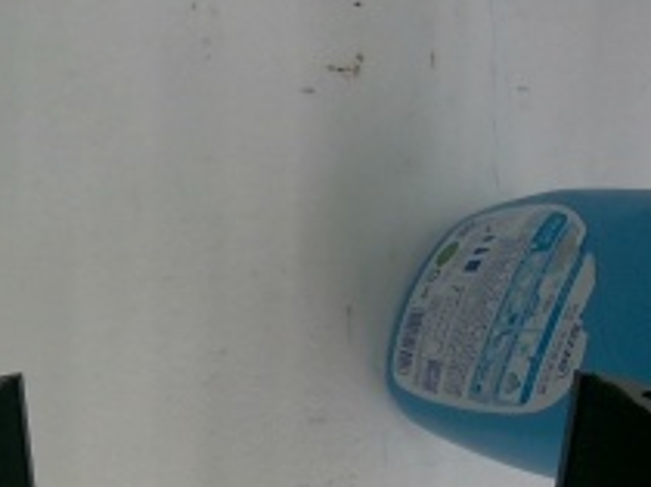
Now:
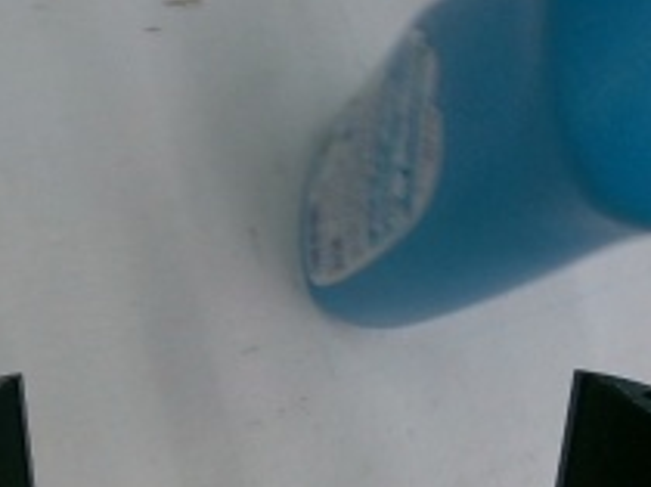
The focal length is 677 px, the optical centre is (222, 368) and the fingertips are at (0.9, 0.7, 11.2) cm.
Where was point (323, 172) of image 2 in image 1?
[436, 284]
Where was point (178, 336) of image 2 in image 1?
[253, 392]
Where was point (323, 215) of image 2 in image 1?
[426, 327]
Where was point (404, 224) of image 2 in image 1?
[514, 406]
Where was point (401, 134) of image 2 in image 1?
[536, 318]
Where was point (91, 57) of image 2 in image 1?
[242, 104]
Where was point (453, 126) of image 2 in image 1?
[594, 350]
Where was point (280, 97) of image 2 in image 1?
[412, 187]
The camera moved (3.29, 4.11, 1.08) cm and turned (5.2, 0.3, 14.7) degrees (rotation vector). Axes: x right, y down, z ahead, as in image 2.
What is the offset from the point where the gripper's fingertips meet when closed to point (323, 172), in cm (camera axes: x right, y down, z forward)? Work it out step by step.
Match in image 1: (436, 284)
Lens distortion: small
Corrected for the turn = (436, 284) rotated by (-5.2, -0.3, -14.7) degrees = (410, 295)
Parallax in y = 295 − 172 = 123 px
Pixels from centre = 295 − 368 = -73 px
Depth = (focal length × move down − pixels from centre × move ahead) ÷ parallax = (677 × 4.11 − (-73) × 1.08) ÷ 123 = (2782.47 − (-78.84)) ÷ 123 = 2861.31 ÷ 123 = 23.3 cm
Right of the camera = (x − centre x) × depth ÷ focal length = (323 − 222) × 23.3 ÷ 677 = 3.5 cm
Down from the camera = (y − centre y) × depth ÷ focal length = (172 − 368) × 23.3 ÷ 677 = -6.7 cm
Offset = (right, down, depth) − fingertips = (3.5, -6.7, 23.3) − (0.9, 0.7, 11.2) = (2.6, -7.4, 12.1) cm
Would closing now pinch that exact spot? no
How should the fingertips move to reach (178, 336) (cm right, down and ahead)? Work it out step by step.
Match in image 1: (253, 392)
Lens distortion: small
Corrected for the turn = (253, 392) rotated by (-5.2, -0.3, -14.7) degrees = (263, 445)
Parallax in y = 445 − 336 = 109 px
Pixels from centre = 445 − 368 = 77 px
Depth = (focal length × move down − pixels from centre × move ahead) ÷ parallax = (677 × 4.11 − 77 × 1.08) ÷ 109 = (2782.47 − 83.16) ÷ 109 = 2699.31 ÷ 109 = 24.8 cm
Right of the camera = (x − centre x) × depth ÷ focal length = (178 − 222) × 24.8 ÷ 677 = -1.6 cm
Down from the camera = (y − centre y) × depth ÷ focal length = (336 − 368) × 24.8 ÷ 677 = -1.2 cm
Offset = (right, down, depth) − fingertips = (-1.6, -1.2, 24.8) − (0.9, 0.7, 11.2) = (-2.5, -1.9, 13.6) cm
Would closing now pinch that exact spot? no
